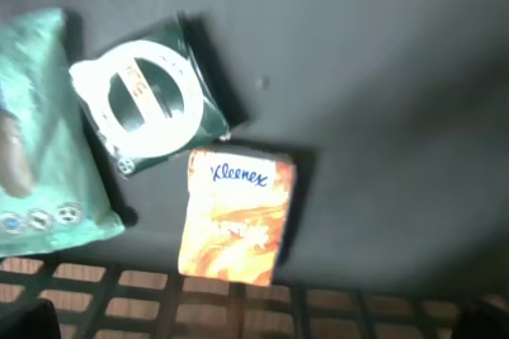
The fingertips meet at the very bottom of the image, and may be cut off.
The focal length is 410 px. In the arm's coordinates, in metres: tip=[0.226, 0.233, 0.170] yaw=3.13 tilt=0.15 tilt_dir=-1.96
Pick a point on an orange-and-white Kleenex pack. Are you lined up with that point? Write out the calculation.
Orange-and-white Kleenex pack: pixel (240, 182)
Spot straight below the gripper: (239, 168)
Error right in the picture ≈ 0.001 m
Error up in the picture ≈ -0.007 m
Picture right, in the arm's axes = (cos(yaw), sin(yaw)) = (cos(3.13), sin(3.13)) = (-1.000, 0.012)
Picture up, in the arm's axes = (-sin(yaw), cos(yaw)) = (-0.012, -1.000)
Move = error right × picture right + error up × picture up = 0.001 × (-1.000, 0.012) + (-0.007) × (-0.012, -1.000) = (-0.001, 0.007) m
Goal = tip + move = (0.226, 0.233) + (-0.001, 0.007) = (0.225, 0.240) m
Length of the move = √((-0.001)² + 0.007²) = 0.007 m
Lined up (within 0.02 m)? 0.007 < 0.02, so yes
